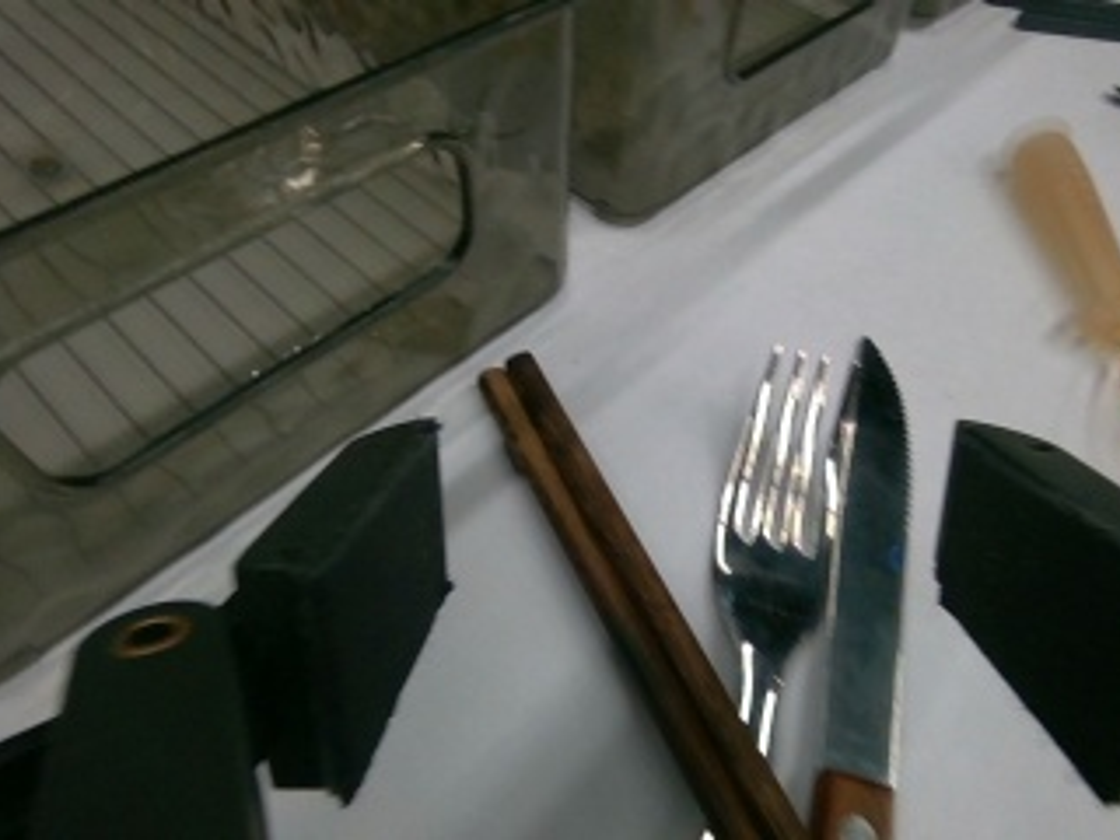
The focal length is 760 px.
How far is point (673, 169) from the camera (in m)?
0.208
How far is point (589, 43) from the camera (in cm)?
17.7
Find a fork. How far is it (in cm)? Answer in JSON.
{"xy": [771, 544], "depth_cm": 15.8}
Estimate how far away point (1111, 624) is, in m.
0.069
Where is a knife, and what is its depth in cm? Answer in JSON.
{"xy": [855, 775], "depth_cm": 12.9}
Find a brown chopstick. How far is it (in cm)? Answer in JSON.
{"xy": [733, 778], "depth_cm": 12.4}
